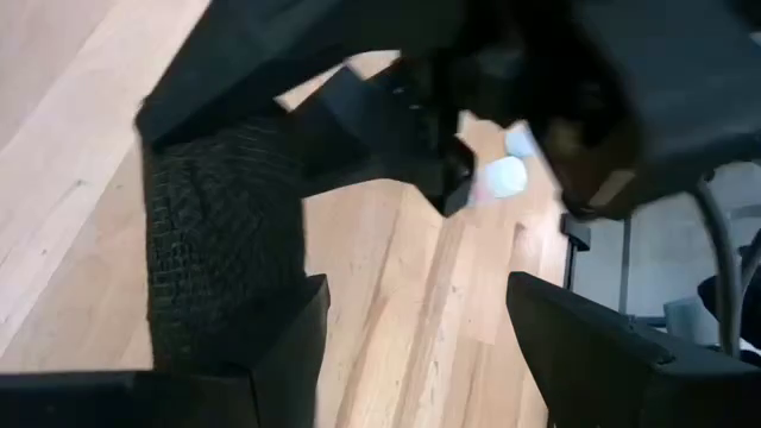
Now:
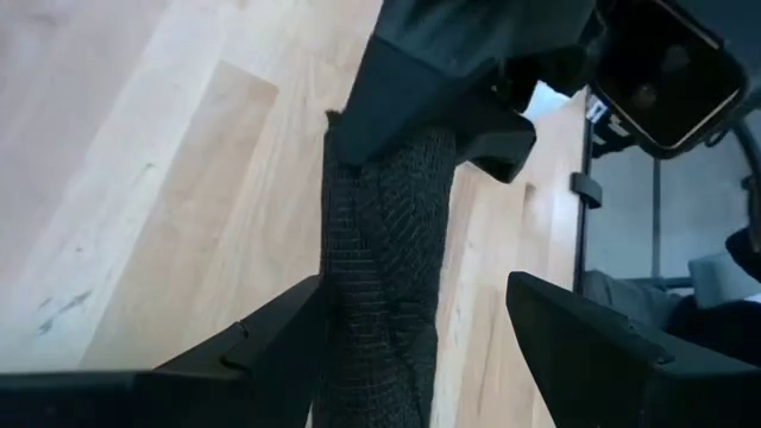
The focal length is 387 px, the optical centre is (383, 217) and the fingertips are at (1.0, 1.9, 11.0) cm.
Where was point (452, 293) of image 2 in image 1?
[430, 343]
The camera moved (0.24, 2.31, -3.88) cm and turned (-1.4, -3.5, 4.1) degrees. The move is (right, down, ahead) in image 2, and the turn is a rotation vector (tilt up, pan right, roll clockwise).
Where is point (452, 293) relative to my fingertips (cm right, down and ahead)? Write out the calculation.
In image 1: (430, 343)
Lens distortion: small
With the camera's turn undone = (430, 343) rotated by (1.4, 3.5, -4.1) degrees = (462, 329)
Parallax in y = 329 - 293 = 36 px
Pixels from centre = 329 - 217 = 112 px
Depth = (focal length × move down - pixels from centre × move ahead) / parallax = (387 × 2.31 - 112 × (-3.88)) / 36 = (893.97 - (-434.56)) / 36 = 1328.53 / 36 = 36.9 cm
Right of the camera = (x - centre x) × depth / focal length = (452 - 383) × 36.9 / 387 = 6.6 cm
Down from the camera = (y - centre y) × depth / focal length = (293 - 217) × 36.9 / 387 = 7.2 cm
From the fingertips = (right, down, depth) - fingertips = (6.6, 7.2, 36.9) - (1.0, 1.9, 11.0) = (5.6, 5.3, 25.9) cm
Between the fingers? no
